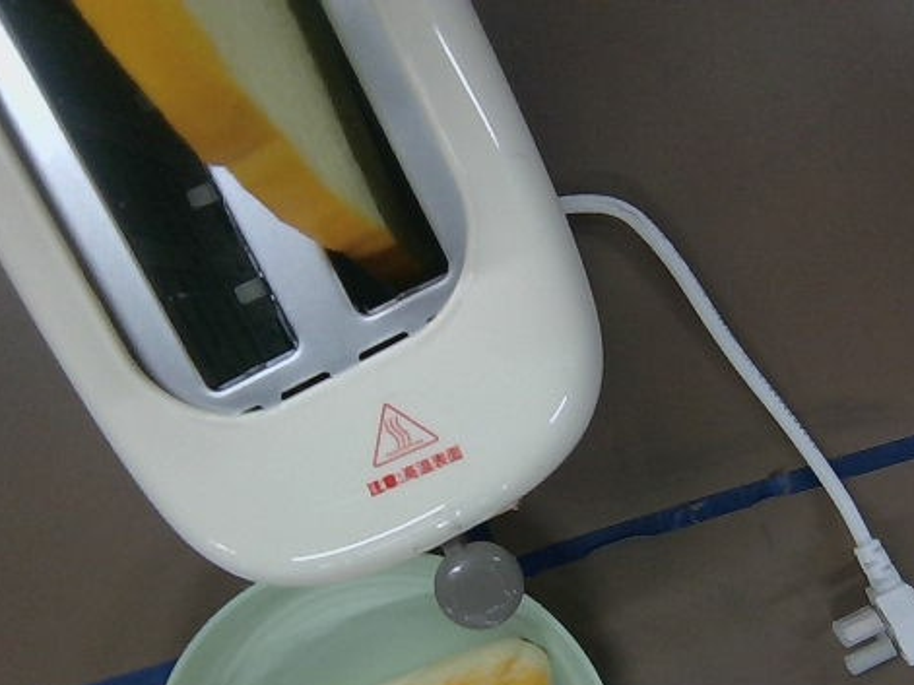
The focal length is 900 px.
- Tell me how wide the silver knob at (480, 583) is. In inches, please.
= 1.0
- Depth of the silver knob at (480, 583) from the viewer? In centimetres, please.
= 24.8
